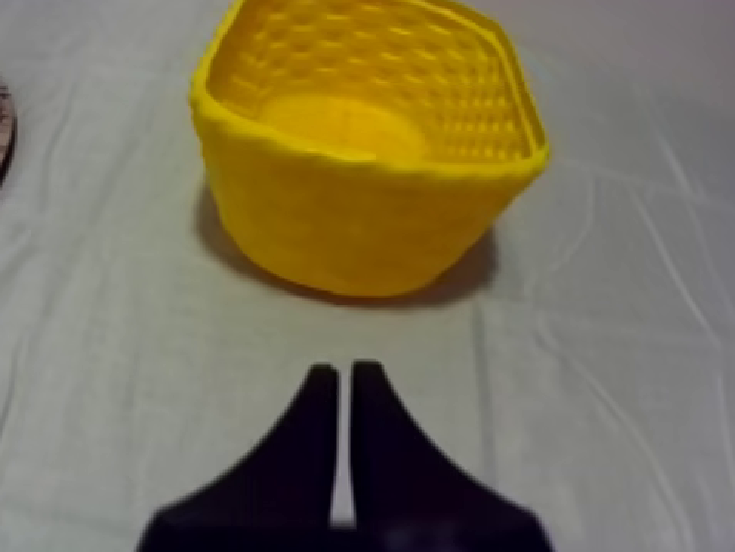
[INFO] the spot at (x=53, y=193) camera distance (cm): 33.4
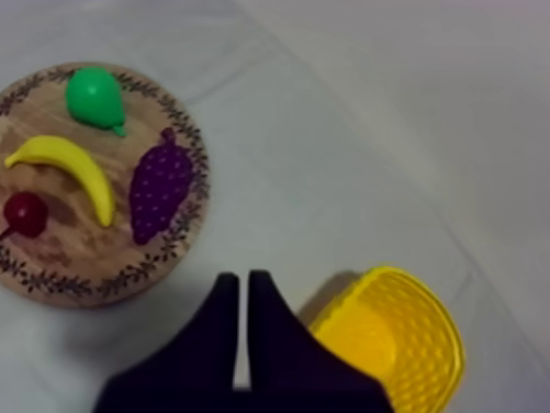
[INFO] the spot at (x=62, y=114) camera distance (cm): 46.4
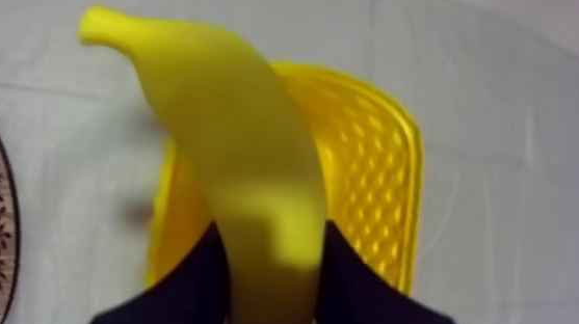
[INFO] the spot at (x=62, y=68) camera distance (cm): 32.6
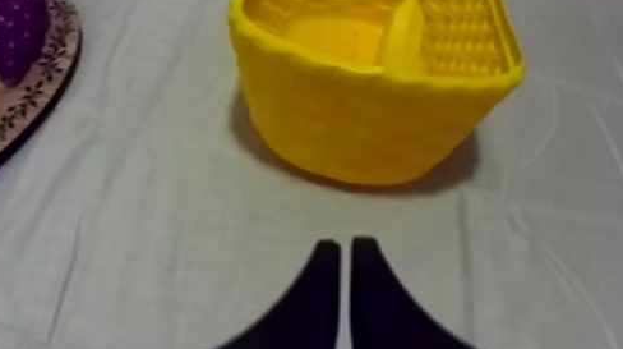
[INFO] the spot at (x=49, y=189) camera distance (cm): 29.3
